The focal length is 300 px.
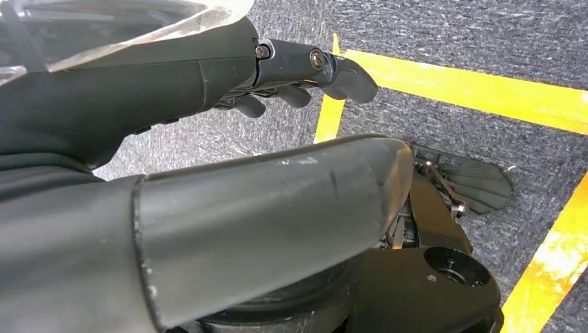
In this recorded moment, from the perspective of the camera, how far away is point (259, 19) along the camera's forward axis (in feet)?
2.608
